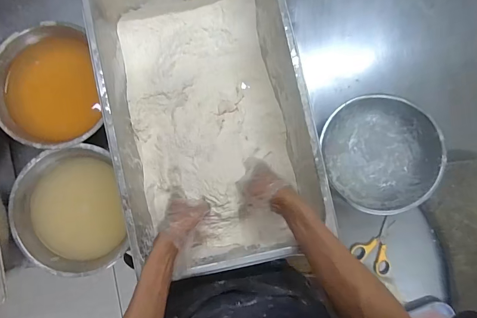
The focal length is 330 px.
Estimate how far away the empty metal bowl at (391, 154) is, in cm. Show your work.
Edge pixels: (322, 156), (447, 157)
True size ≈ 24.4 cm
Apparent size = √((447 − 322)² + (157 − 156)²) = 125 px
Distance = focal length × true size / apparent size = 330 × 24.4 / 125 = 64.4 cm
